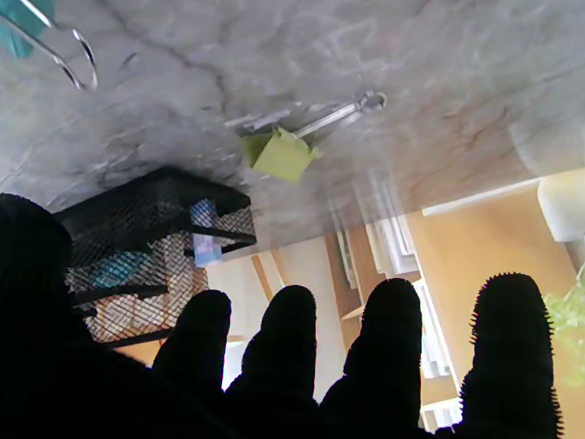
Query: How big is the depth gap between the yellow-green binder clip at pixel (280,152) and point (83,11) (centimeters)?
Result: 11.3 cm.
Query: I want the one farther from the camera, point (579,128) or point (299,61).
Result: Point (579,128).
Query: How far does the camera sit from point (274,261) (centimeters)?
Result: 59.0 cm.
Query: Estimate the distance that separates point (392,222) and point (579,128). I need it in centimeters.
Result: 23.4 cm.
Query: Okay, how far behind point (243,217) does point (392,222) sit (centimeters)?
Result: 22.3 cm.
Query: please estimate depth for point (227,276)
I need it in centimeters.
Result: 60.3 cm.
